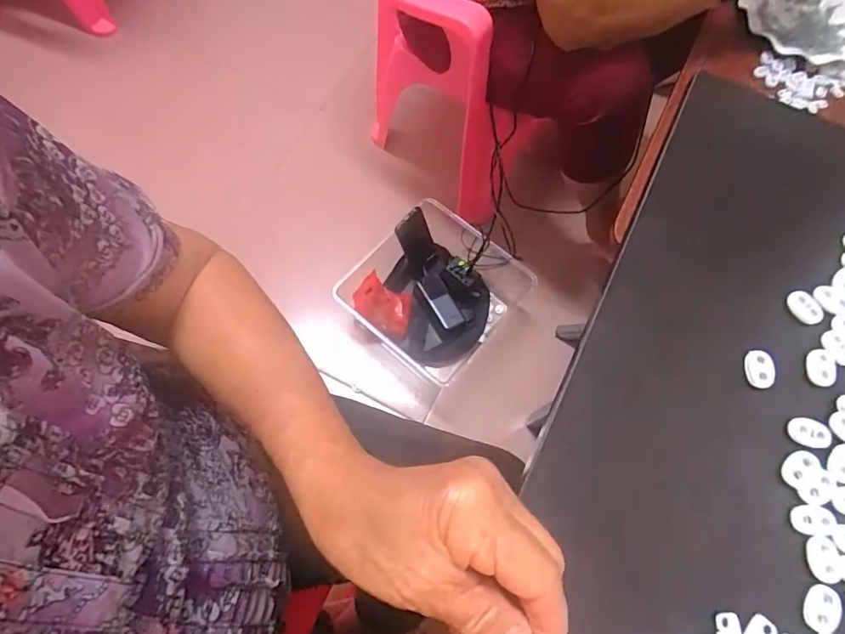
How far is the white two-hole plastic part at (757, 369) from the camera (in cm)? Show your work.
Edges: (760, 350), (760, 389)
Physical size: about 2.4 cm
Apparent size = 389 - 350 = 39 px
Focal length: about 500 px
Depth = focal length * physical size / apparent size = 500 * 2.4 / 39 = 30.8 cm
